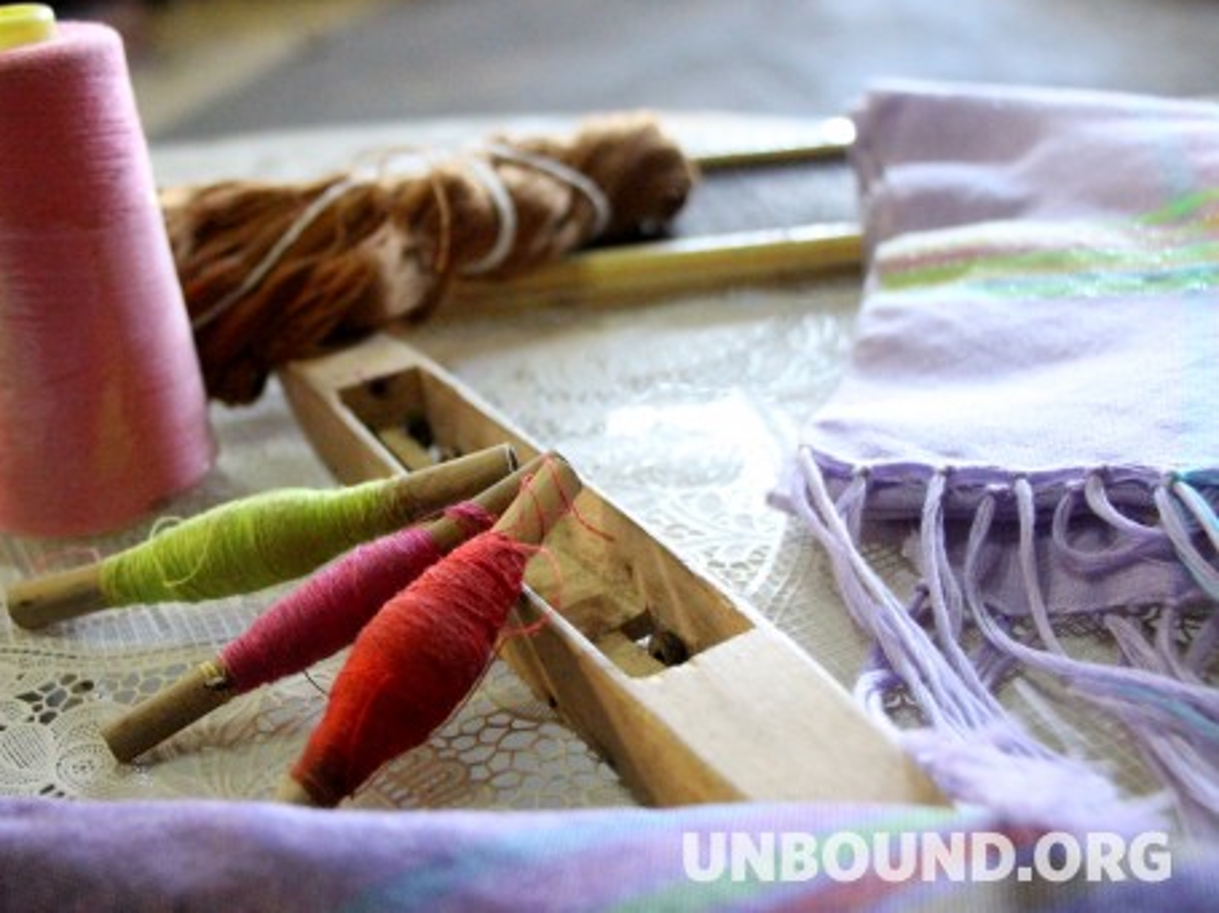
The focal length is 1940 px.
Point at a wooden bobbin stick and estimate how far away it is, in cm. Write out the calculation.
Pixel: (408, 507)
Edges: (6, 609), (515, 459)
Span in the image = sqrt((515 - 6)^2 + (609 - 459)^2) = 531 px
Actual span ≈ 15.3 cm
Depth = focal length * actual span / span in the image = 1940 * 15.3 / 531 = 55.9 cm
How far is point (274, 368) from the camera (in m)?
0.70
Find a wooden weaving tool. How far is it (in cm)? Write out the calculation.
Pixel: (622, 614)
Edges: (296, 362), (944, 801)
Span in the image = sqrt((944 - 296)^2 + (801 - 362)^2) = 783 px
Actual span ≈ 20.4 cm
Depth = focal length * actual span / span in the image = 1940 * 20.4 / 783 = 50.5 cm
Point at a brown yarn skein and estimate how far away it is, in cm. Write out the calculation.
Pixel: (397, 236)
Edges: (188, 301), (687, 161)
Span in the image = sqrt((687 - 188)^2 + (301 - 161)^2) = 518 px
Actual span ≈ 19.4 cm
Depth = focal length * actual span / span in the image = 1940 * 19.4 / 518 = 72.7 cm
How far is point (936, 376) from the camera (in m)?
0.62
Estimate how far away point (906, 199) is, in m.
0.73
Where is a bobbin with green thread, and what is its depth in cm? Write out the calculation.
Pixel: (247, 552)
Edges: (12, 611), (515, 467)
Span in the image = sqrt((515 - 12)^2 + (611 - 467)^2) = 523 px
Actual span ≈ 15.0 cm
Depth = focal length * actual span / span in the image = 1940 * 15.0 / 523 = 55.6 cm
